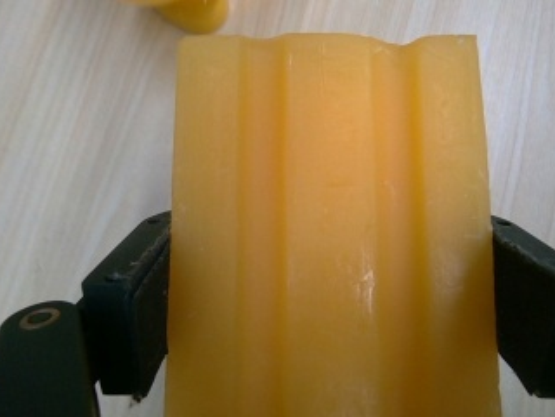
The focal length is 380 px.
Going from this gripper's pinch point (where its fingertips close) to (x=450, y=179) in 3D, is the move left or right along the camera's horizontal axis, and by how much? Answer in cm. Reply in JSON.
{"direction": "right", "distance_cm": 2.3}

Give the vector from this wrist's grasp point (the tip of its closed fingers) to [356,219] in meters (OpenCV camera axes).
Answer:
(0.003, -0.005, -0.036)

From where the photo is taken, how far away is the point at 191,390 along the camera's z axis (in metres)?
0.076

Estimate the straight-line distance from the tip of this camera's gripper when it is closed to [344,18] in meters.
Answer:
0.125

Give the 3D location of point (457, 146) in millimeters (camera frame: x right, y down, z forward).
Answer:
(38, -13, 79)

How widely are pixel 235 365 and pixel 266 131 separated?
49mm

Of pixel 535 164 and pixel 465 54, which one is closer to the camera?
pixel 465 54

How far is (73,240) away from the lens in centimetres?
17.9

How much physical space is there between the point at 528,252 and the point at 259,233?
2.09 inches

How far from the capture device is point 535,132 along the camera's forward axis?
0.174 meters

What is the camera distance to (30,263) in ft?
0.586

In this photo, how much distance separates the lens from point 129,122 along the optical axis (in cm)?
18.3

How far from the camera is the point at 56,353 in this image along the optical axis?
5.7cm

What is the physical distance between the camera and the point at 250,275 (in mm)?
78

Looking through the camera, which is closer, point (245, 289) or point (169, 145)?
point (245, 289)

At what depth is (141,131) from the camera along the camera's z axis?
18.2 cm

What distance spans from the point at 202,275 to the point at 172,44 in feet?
0.485

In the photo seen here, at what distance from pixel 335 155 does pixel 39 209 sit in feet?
0.530

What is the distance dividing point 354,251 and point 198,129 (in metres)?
0.042

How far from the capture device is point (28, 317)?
66mm

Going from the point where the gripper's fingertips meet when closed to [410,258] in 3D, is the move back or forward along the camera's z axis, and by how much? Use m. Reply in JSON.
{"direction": "back", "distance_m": 0.036}

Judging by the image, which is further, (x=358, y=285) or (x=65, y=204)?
(x=65, y=204)

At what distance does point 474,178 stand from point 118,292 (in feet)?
0.240

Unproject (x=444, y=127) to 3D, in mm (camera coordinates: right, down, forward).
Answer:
(36, -17, 80)

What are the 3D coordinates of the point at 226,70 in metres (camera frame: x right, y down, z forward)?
(-0.011, -0.030, 0.084)
